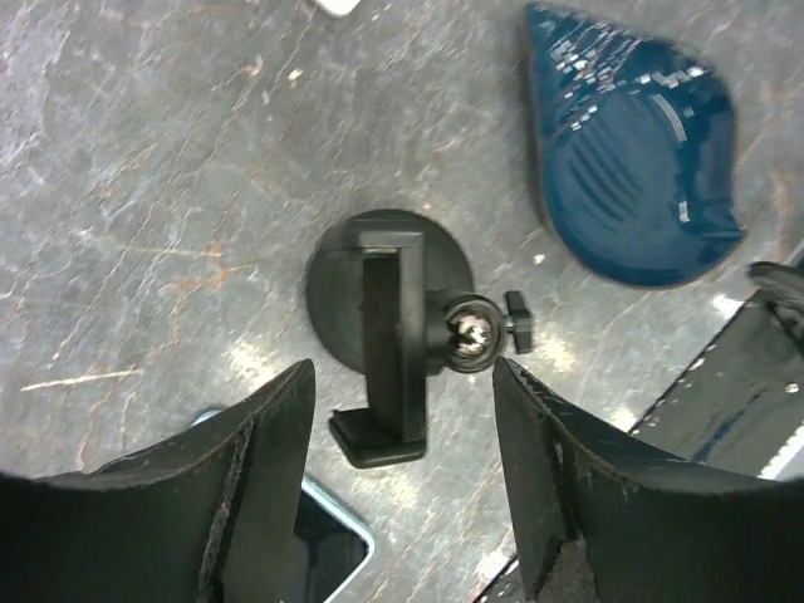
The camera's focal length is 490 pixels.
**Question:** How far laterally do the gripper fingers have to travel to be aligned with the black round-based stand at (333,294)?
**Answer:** left 1.8 in

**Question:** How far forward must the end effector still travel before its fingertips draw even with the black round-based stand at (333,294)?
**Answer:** roughly 4.9 in

